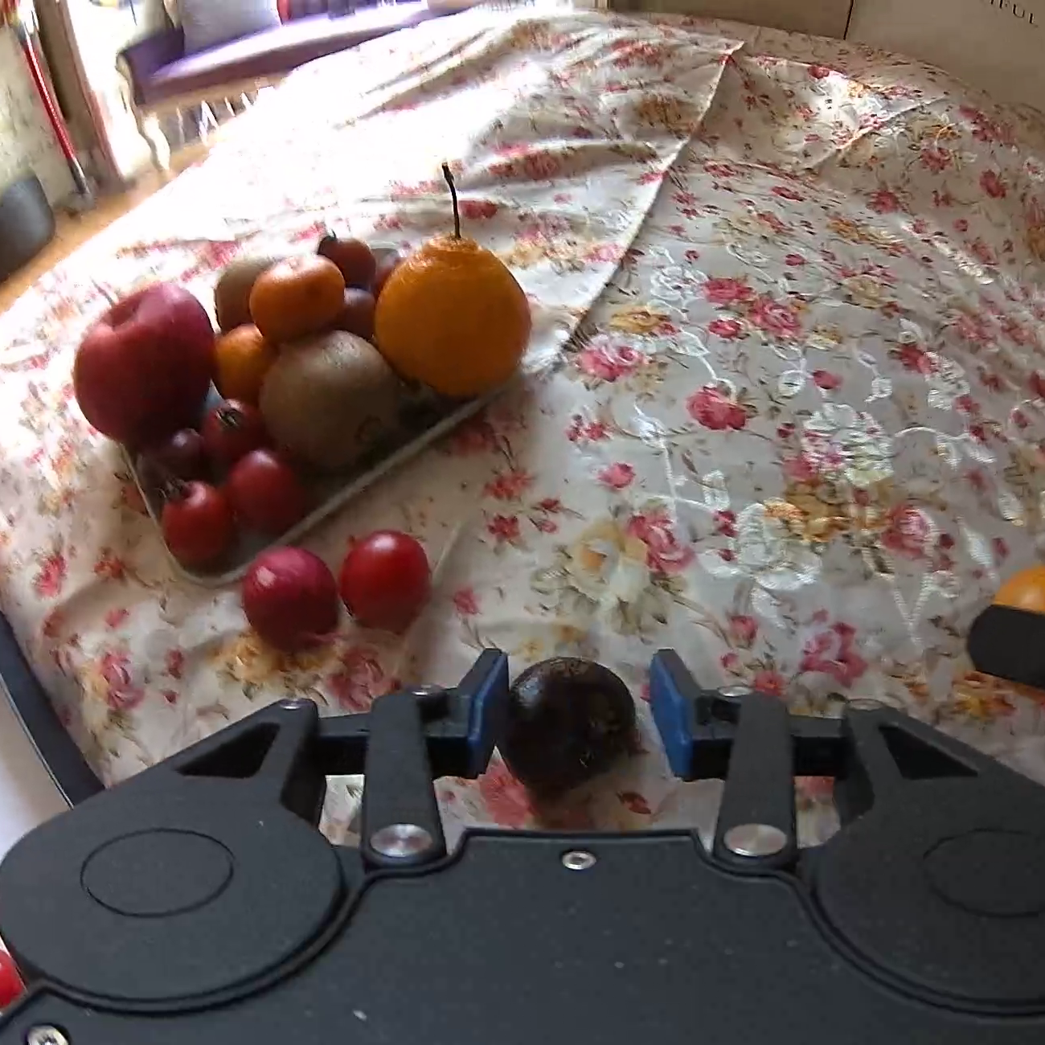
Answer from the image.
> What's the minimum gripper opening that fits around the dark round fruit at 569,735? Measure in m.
The dark round fruit at 569,735: about 0.041 m.
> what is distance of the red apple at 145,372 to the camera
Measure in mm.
Around 197 mm.
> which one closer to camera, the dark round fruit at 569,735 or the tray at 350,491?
Going with the dark round fruit.
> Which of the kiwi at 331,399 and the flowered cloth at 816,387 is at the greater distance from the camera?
I think the flowered cloth.
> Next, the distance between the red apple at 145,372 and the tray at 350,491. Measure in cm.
Best guess: 10.8 cm.
